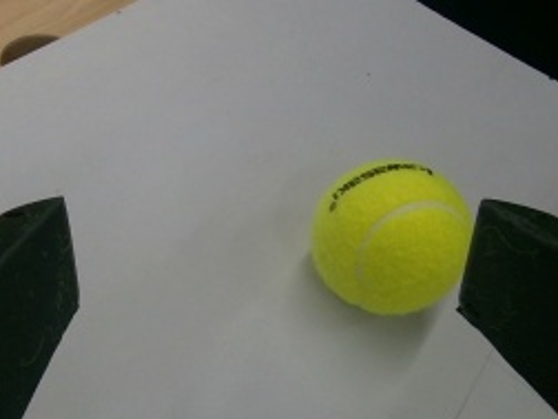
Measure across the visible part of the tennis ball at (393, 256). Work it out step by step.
Actual span: about 6.2 cm
Opposite edges: (393, 160), (393, 313)
Span in pixels = 313 - 160 = 153 px
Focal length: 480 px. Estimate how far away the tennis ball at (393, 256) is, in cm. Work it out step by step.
Depth = focal length * actual span / span in pixels = 480 * 6.2 / 153 = 19.5 cm
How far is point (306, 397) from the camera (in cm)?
20.2
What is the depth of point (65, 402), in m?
0.186
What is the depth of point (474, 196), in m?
0.280
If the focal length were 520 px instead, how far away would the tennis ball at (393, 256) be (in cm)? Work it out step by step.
Depth = focal length * actual span / span in pixels = 520 * 6.2 / 153 = 21.1 cm
